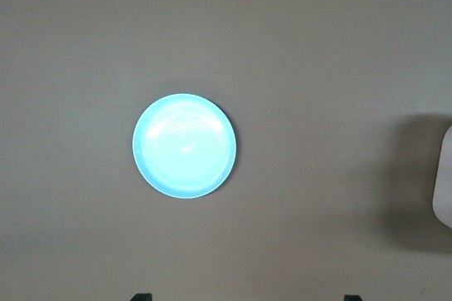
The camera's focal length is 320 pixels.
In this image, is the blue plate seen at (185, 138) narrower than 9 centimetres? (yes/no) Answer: No.
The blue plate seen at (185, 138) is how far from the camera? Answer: ~58.5 centimetres.
